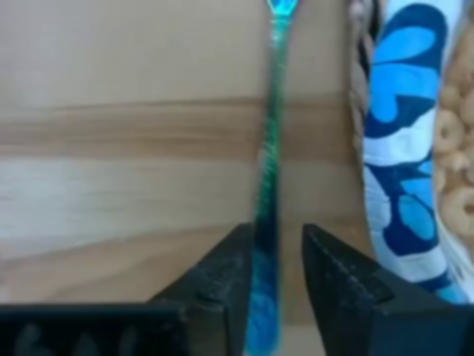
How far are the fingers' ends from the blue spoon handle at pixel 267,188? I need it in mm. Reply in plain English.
Straight-line range from the fingertips to the blue spoon handle at pixel 267,188: 18 mm.
